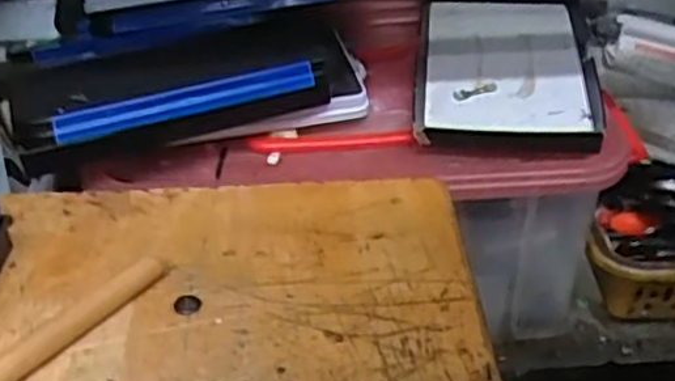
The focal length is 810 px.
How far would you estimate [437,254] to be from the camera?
13.43 inches

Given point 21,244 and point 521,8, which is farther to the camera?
point 521,8

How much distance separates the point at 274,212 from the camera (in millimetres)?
366

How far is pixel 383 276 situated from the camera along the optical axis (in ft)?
1.09

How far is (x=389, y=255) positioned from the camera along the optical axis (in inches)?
13.45

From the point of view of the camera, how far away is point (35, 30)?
2.106ft

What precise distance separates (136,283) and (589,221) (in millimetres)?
285

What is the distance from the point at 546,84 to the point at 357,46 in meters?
0.13

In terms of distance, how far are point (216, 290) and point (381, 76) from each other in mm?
230

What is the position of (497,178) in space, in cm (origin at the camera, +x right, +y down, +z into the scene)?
(8.6, -0.6, 43.6)

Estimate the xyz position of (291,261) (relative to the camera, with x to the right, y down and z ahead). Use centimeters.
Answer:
(-1.9, 3.0, 34.0)

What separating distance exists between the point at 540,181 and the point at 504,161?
0.02 metres

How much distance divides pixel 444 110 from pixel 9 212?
0.24m

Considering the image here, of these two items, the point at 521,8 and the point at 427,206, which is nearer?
the point at 427,206

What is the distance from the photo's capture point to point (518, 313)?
1.690 ft

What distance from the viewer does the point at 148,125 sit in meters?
0.41

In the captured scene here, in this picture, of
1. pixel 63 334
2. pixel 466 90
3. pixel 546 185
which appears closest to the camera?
pixel 63 334

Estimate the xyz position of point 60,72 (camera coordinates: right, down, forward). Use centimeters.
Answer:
(-15.3, -6.5, 45.5)

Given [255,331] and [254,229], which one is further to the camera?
[254,229]

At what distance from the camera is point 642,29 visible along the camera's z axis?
1.884ft

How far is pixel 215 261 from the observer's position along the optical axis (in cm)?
33.9

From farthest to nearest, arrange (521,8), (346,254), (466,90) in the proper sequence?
(521,8) → (466,90) → (346,254)

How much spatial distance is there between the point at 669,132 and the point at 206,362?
0.40 m
